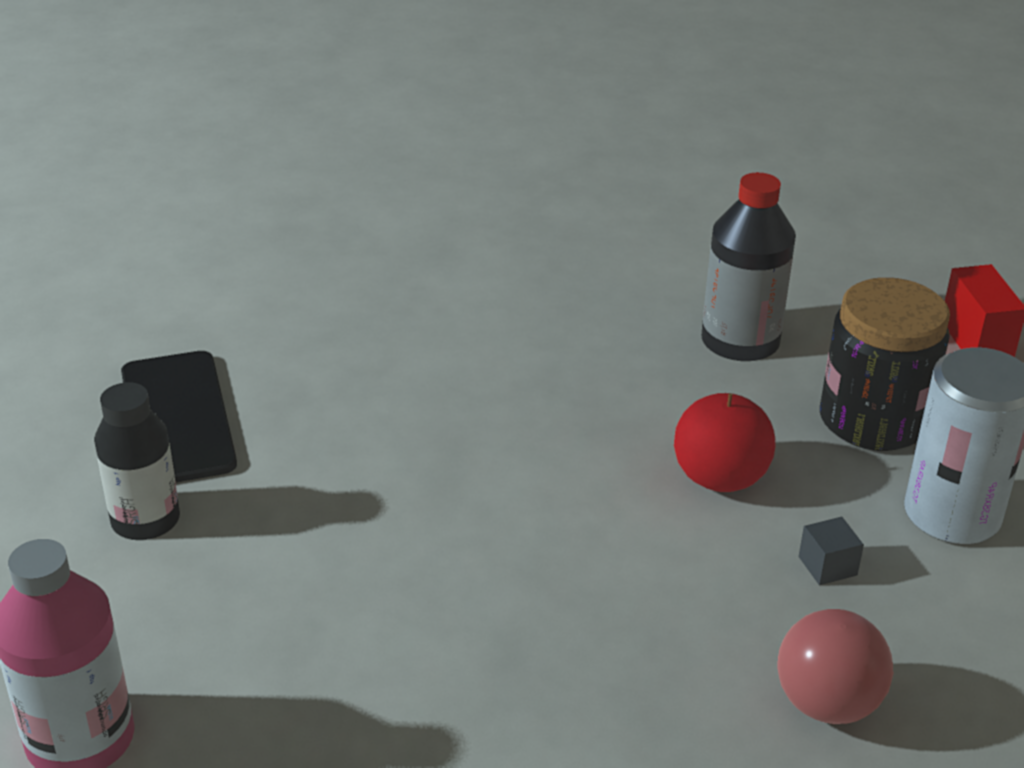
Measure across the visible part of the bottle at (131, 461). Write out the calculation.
Actual size: about 4.6 cm
Edges: (99, 467), (170, 454)
Size in pixels = sqrt((170 - 99)^2 + (467 - 454)^2) = 72 px
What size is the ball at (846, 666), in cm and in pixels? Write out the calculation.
Actual size: about 6.5 cm
Edges: (777, 666), (892, 666)
Size in pixels = 892 - 777 = 115 px
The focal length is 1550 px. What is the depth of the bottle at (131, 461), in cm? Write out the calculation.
Depth = focal length * actual size / size in pixels = 1550 * 4.6 / 72 = 99.0 cm
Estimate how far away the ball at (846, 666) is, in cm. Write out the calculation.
Depth = focal length * actual size / size in pixels = 1550 * 6.5 / 115 = 87.6 cm
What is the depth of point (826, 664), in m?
0.88
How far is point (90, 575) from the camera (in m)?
1.01
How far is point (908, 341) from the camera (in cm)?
105.9
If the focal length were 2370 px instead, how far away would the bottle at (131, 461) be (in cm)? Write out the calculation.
Depth = focal length * actual size / size in pixels = 2370 * 4.6 / 72 = 151.4 cm
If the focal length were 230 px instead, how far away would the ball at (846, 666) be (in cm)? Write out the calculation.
Depth = focal length * actual size / size in pixels = 230 * 6.5 / 115 = 13.0 cm
